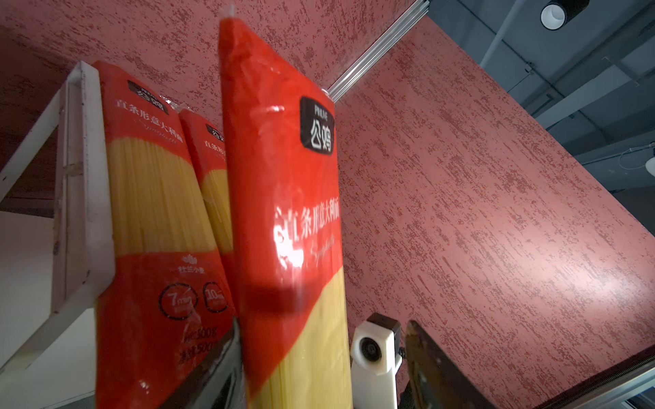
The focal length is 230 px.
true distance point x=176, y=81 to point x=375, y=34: 22.0in
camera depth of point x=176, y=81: 16.7in
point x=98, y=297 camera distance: 4.7in
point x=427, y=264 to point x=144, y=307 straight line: 27.5in
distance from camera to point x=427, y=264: 26.9in
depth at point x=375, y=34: 26.9in
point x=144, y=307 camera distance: 4.7in
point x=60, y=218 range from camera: 5.5in
